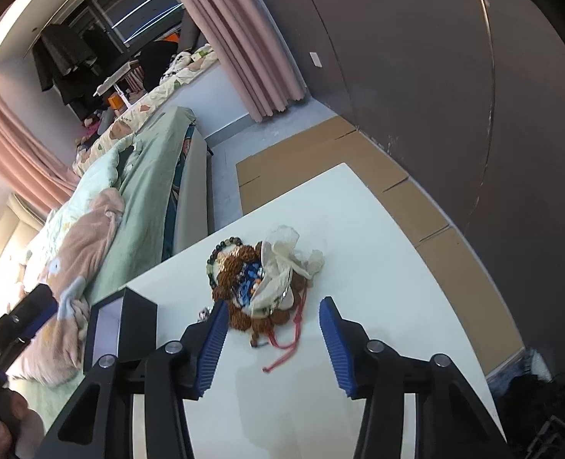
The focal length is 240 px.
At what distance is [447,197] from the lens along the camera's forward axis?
61.5 cm

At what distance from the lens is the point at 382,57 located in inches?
21.16

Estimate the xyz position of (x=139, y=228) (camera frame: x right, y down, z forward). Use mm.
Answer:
(-364, -7, 524)

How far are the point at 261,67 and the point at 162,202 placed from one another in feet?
3.70

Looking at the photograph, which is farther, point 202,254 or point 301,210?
point 202,254

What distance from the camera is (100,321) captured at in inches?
10.46

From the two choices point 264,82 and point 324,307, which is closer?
point 324,307

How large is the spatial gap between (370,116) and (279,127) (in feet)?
2.41

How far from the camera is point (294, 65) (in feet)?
4.51

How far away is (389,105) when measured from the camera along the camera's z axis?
0.69 m

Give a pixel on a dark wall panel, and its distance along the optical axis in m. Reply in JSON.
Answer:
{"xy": [446, 94], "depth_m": 0.392}

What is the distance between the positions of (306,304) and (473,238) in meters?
0.64

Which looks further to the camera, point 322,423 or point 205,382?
point 322,423

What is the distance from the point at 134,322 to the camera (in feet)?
0.78

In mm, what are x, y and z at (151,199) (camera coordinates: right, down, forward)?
(-396, -95, 636)

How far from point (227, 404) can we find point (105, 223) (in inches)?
23.95

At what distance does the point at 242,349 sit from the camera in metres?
0.21

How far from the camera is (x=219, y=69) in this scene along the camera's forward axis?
1318mm
